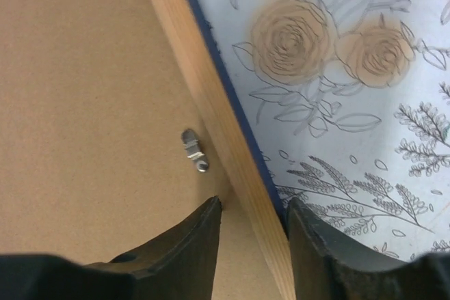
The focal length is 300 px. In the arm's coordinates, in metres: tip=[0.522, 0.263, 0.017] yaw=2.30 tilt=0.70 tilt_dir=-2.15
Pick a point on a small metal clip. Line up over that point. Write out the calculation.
Small metal clip: pixel (196, 154)
Going straight down, the gripper lands at: (252, 203)
Offset right in the picture: about -0.032 m
Offset up in the picture: about 0.023 m
Picture right, in the arm's axes = (cos(yaw), sin(yaw)) = (cos(2.30), sin(2.30)) = (-0.666, 0.746)
Picture up, in the arm's axes = (-sin(yaw), cos(yaw)) = (-0.746, -0.666)
Move = offset right * picture right + offset up * picture up = -0.032 * (-0.666, 0.746) + 0.023 * (-0.746, -0.666) = (0.004, -0.039) m
New position = tip + move = (0.522, 0.263) + (0.004, -0.039) = (0.526, 0.224) m
Distance to move = sqrt(0.004^2 + (-0.039)^2) = 0.039 m
Lined up before the move (within 0.02 m)? 0.039 >= 0.02, so no
